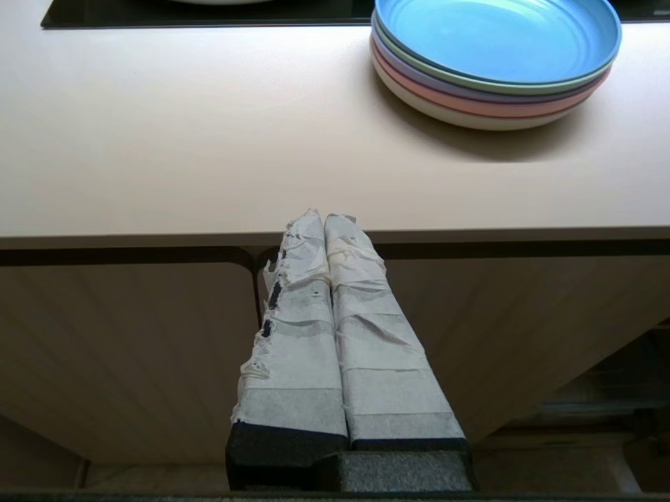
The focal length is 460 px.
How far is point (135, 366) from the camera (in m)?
0.52
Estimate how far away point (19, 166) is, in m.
0.36
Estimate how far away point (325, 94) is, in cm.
40.9
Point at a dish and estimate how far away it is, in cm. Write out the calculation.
Position in the image: (527, 42)
Endpoints: (394, 42), (620, 42)
Size in pixels = 620 - 394 = 226 px
True size ~ 18.0 cm
Distance = focal length * true size / size in pixels = 460 * 18.0 / 226 = 36.6 cm
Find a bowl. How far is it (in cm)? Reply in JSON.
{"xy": [463, 119], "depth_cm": 35.4}
